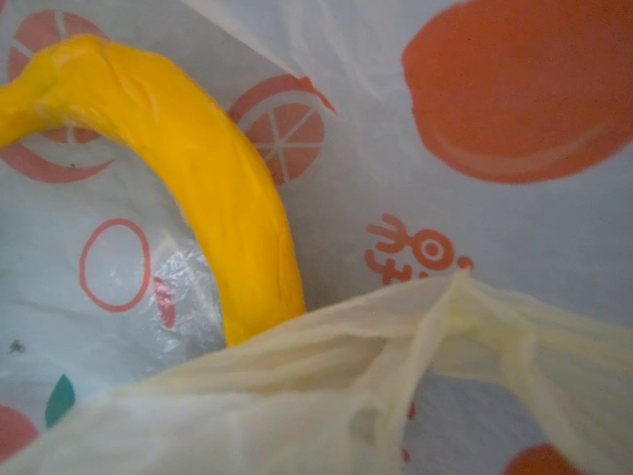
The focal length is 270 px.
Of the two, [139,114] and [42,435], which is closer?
[139,114]

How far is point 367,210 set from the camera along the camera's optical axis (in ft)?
0.347

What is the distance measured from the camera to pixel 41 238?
9.3 centimetres

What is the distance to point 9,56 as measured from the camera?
90 millimetres

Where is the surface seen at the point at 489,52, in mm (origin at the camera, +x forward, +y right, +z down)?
(110, 63, -64)

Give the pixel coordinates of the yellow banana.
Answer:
(203,182)

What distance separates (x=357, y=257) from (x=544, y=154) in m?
0.079

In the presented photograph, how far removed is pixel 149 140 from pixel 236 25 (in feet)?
0.189

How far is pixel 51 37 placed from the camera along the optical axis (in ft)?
0.301

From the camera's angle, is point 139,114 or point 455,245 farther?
point 455,245

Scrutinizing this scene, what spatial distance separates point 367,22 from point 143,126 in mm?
88

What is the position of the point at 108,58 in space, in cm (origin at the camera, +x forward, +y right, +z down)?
(7.4, -6.2, -5.1)

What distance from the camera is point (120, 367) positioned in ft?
0.323

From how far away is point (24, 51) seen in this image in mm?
91

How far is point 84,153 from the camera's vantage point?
0.307 ft

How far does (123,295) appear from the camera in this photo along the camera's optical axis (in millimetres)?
97

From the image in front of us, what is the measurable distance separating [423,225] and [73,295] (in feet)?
0.451
